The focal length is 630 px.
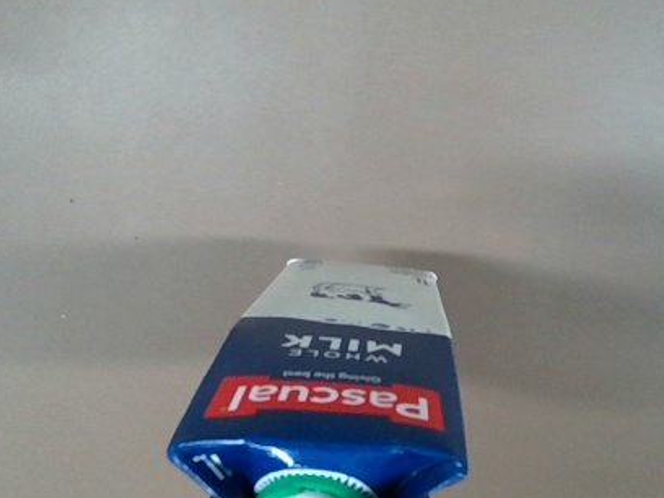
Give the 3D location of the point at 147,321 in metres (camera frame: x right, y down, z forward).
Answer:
(-0.128, 0.051, 0.442)

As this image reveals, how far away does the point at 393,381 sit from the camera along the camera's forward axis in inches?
6.55

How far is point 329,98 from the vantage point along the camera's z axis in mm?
405

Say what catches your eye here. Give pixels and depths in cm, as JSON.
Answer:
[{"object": "milk", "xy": [324, 412], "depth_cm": 14.9}]

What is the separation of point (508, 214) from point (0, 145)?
13.15 inches

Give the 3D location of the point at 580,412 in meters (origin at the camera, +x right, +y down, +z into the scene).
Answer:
(0.177, 0.116, 0.432)

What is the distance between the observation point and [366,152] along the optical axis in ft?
1.344

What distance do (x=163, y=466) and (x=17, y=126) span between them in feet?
0.840

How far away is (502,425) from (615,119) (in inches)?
8.63

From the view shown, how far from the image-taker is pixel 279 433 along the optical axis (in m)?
0.139

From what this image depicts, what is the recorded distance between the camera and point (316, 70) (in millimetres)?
402

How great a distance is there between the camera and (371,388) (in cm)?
16.3

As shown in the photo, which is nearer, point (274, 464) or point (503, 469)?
point (274, 464)

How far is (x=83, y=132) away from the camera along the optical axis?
0.420 meters

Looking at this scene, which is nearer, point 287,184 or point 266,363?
point 266,363

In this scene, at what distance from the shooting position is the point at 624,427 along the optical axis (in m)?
0.431

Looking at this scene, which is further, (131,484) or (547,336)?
(131,484)

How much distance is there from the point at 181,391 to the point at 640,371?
32.5cm
